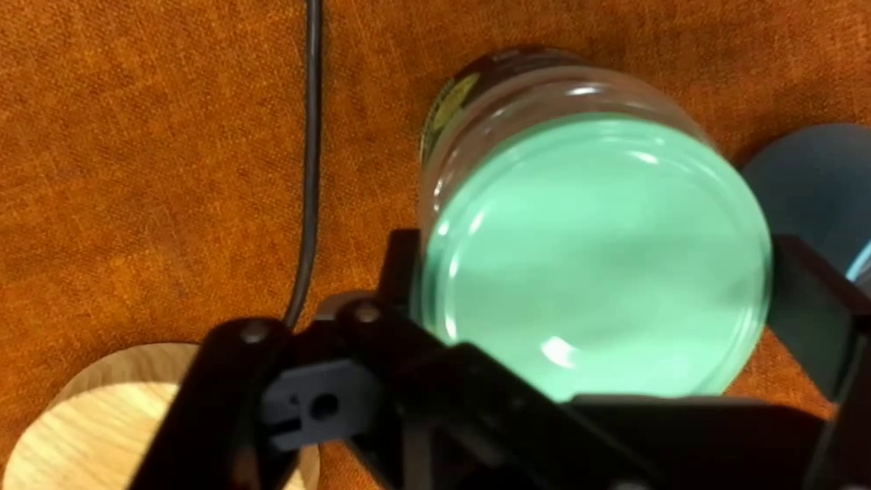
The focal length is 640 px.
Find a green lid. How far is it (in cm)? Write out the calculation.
Position in the image: (600, 250)
Edges: (463, 183), (757, 339)
Size in the image = sqrt((757 - 463)^2 + (339 - 183)^2) = 333 px
Actual size ≈ 8.2 cm
Distance = focal length * actual size / size in the image = 640 * 8.2 / 333 = 15.8 cm
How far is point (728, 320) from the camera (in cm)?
15.5
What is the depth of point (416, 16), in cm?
24.7
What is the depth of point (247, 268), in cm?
27.2
